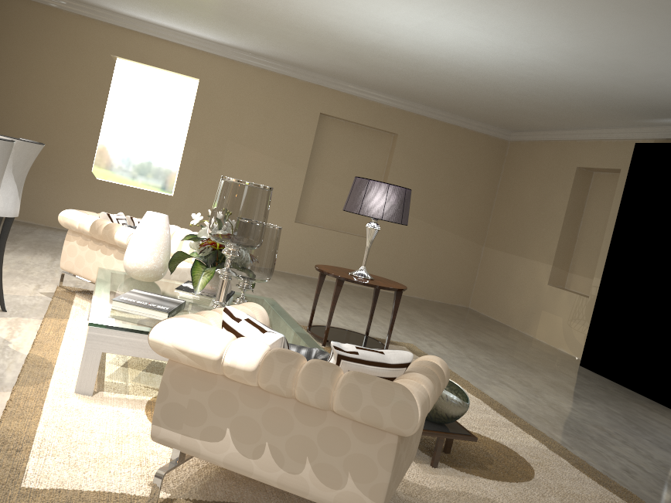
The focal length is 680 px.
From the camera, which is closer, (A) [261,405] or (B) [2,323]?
(A) [261,405]

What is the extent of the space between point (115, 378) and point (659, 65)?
389cm

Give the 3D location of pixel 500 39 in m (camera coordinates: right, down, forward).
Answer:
(1.17, -1.50, 4.78)

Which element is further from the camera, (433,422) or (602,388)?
(602,388)

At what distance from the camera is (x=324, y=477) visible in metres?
1.96

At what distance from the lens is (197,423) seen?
208 cm

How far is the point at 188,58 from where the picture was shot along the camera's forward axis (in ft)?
24.6

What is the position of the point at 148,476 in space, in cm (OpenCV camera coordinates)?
(-60, 72, 223)

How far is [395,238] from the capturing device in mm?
8560

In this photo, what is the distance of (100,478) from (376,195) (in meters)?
2.89

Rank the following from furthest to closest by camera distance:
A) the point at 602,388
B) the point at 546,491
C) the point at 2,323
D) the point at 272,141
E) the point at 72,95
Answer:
the point at 272,141 → the point at 72,95 → the point at 602,388 → the point at 2,323 → the point at 546,491

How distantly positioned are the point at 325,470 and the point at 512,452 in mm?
1680

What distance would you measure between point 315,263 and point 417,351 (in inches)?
128

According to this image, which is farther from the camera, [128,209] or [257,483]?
[128,209]

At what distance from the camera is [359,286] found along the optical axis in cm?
851

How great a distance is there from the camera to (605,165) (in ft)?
23.1

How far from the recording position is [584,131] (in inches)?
290

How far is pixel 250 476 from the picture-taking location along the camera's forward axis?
2.04 m

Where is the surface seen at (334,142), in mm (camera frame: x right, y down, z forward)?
(-14, -1329, 8292)

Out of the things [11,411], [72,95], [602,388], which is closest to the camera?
[11,411]

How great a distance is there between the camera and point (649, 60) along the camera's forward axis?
14.6ft

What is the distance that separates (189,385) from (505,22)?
334cm

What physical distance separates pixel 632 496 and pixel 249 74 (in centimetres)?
602
